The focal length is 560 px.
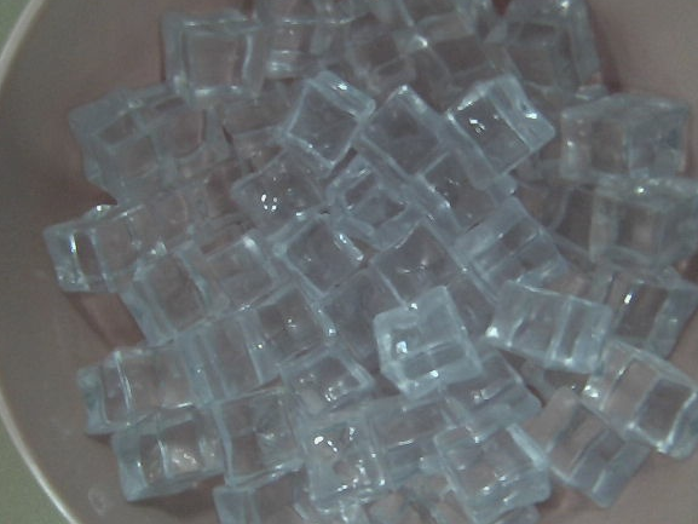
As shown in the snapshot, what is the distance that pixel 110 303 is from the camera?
17.8cm

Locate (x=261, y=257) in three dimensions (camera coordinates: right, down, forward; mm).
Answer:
(-28, -2, 180)

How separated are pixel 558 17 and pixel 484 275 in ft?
0.243

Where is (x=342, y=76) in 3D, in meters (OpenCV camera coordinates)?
(-0.002, -0.057, 0.174)

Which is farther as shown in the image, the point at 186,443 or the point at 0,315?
the point at 186,443

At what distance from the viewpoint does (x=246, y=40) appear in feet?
0.546

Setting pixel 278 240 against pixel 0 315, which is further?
pixel 278 240

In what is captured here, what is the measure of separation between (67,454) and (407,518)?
0.104 metres

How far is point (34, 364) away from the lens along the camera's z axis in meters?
0.158

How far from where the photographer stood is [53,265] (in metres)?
0.166

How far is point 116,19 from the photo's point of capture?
0.150 meters

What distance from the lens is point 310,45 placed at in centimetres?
17.1

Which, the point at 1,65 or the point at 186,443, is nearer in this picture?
the point at 1,65

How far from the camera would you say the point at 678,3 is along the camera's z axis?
5.36 inches

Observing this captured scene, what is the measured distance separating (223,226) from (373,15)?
7.9 cm

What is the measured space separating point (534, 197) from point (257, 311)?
9.3cm

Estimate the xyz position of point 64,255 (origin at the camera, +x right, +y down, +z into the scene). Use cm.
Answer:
(-8.4, -0.2, 16.5)

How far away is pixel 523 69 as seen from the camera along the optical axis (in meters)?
0.162

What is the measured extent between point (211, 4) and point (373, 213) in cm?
7.7

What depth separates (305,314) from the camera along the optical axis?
17.9cm

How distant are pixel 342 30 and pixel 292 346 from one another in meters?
0.097
